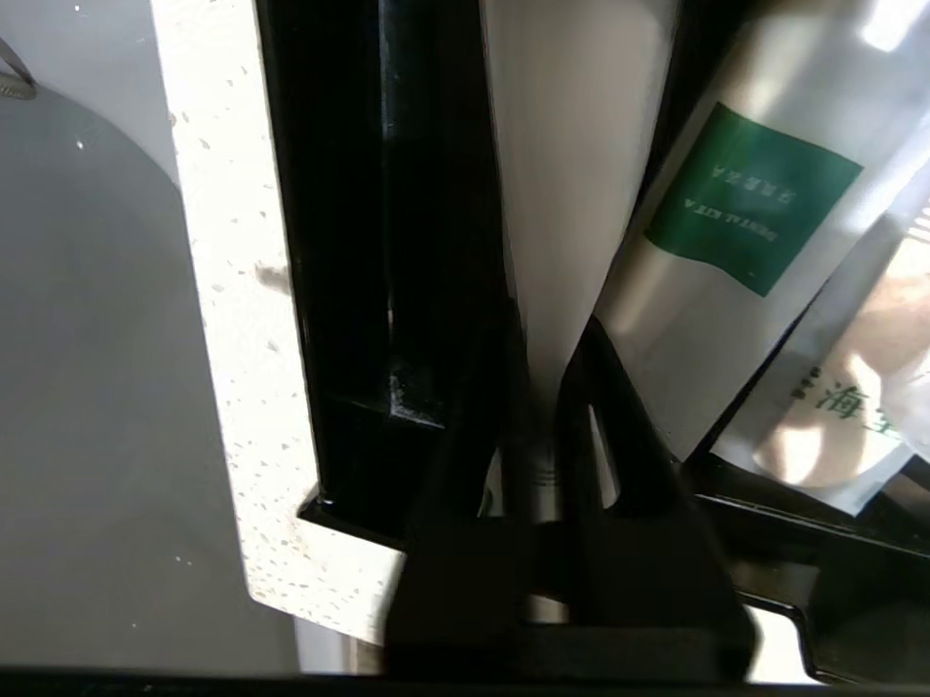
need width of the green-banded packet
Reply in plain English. Best guess: 1.1 inches.
